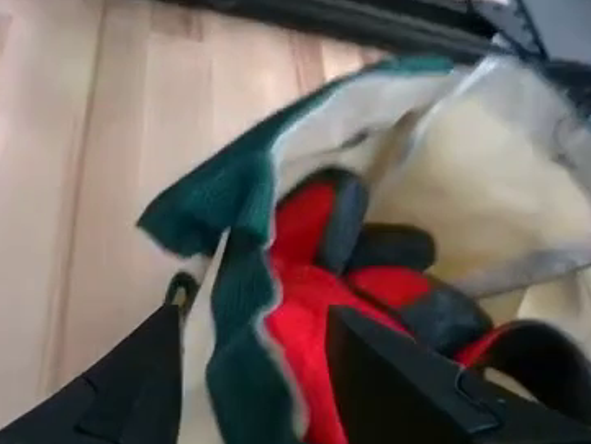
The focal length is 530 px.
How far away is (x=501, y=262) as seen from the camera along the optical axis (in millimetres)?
202

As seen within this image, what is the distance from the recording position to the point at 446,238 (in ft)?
0.670

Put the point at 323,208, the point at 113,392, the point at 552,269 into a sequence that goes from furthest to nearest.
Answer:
the point at 552,269, the point at 323,208, the point at 113,392

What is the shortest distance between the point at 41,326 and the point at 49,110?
0.435ft

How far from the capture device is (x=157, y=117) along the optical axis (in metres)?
0.323

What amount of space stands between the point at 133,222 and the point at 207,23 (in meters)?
0.182

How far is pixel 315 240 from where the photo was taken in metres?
0.166

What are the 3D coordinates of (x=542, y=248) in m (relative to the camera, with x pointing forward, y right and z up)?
(0.200, 0.085, -0.009)

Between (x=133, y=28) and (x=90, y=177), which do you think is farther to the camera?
(x=133, y=28)

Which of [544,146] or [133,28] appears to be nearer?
[544,146]

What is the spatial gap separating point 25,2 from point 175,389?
0.337m

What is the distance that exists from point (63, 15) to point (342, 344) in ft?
1.082

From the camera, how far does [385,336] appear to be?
0.091 meters

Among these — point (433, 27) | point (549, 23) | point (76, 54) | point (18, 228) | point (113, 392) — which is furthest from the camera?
point (549, 23)

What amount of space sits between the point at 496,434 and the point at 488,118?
15.3cm

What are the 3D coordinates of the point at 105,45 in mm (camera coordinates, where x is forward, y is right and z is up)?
(338, -124, 116)

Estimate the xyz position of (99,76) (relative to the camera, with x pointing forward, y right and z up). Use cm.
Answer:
(32.1, -12.3, 9.1)

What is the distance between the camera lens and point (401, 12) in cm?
46.7

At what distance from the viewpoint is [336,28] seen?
0.429 meters

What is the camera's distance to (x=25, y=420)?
5.8 cm

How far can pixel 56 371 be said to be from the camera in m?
0.222

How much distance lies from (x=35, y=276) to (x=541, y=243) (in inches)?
8.44

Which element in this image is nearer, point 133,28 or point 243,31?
point 133,28
